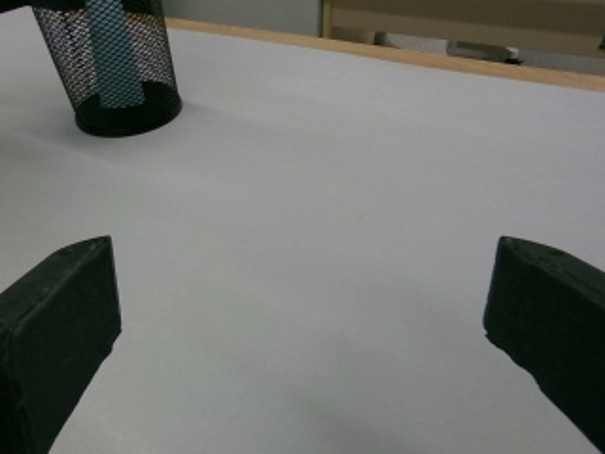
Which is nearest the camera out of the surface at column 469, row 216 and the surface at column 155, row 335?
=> the surface at column 155, row 335
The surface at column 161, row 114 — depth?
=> 29 cm
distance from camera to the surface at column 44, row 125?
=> 30 cm
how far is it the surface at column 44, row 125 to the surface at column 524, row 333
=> 34 cm
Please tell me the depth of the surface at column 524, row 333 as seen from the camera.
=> 9 cm
